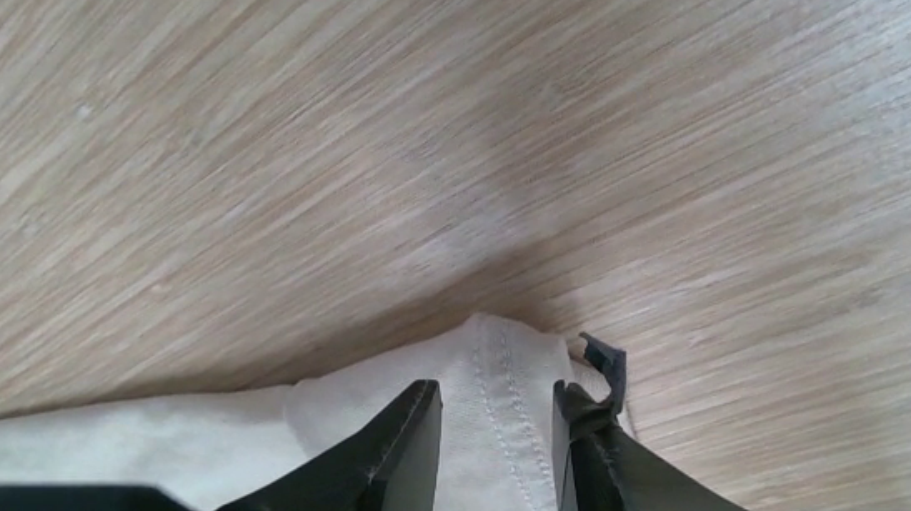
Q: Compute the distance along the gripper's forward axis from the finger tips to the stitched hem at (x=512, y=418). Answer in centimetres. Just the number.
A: 0.8
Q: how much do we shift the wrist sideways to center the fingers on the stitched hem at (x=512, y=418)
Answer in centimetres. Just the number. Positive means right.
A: 0.4
